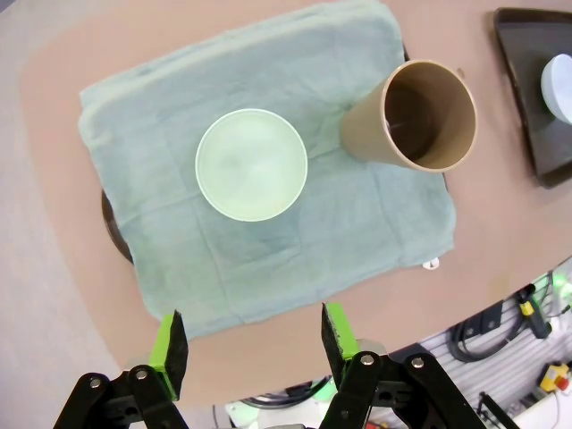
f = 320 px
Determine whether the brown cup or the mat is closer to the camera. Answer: Going with the brown cup.
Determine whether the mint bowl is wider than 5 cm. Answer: Yep.
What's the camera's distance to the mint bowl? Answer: About 35.5 cm.
